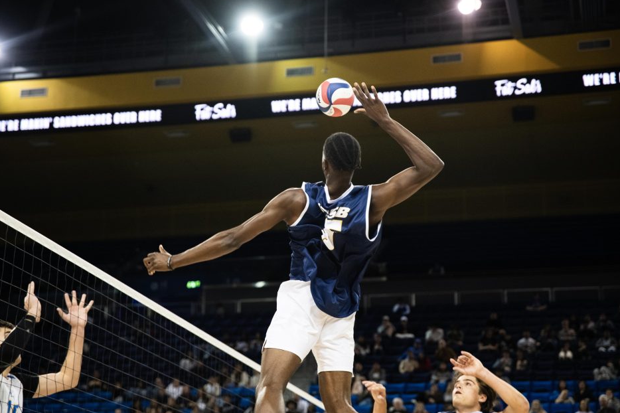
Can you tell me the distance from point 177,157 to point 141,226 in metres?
5.01

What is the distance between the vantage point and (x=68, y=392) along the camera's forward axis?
685 inches

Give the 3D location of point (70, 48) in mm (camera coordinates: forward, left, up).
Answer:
(20833, 6367, 4201)

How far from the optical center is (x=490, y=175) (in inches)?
941

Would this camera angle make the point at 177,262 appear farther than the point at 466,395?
No

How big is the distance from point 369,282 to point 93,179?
9252 mm

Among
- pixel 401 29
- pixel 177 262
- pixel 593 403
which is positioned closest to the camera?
pixel 177 262

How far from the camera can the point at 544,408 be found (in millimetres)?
14910

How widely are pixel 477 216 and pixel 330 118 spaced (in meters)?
8.11

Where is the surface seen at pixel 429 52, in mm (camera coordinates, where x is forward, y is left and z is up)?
(17751, -2702, 3481)

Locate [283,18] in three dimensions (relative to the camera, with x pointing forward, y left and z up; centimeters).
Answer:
(1879, 64, 450)

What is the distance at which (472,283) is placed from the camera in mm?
24389

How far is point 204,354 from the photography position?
19812 mm

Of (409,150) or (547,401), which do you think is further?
(547,401)

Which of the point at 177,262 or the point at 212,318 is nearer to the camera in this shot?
the point at 177,262

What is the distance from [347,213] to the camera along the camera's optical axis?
4.82 m

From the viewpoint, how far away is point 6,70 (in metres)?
19.6

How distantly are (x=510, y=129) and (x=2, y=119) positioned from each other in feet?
41.9

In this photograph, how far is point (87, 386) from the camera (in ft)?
58.2

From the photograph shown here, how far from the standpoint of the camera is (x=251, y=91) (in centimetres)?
1851

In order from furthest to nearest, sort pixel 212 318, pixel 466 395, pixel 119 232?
pixel 119 232, pixel 212 318, pixel 466 395

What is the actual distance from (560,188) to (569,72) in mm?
8624

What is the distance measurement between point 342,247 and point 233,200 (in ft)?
71.7
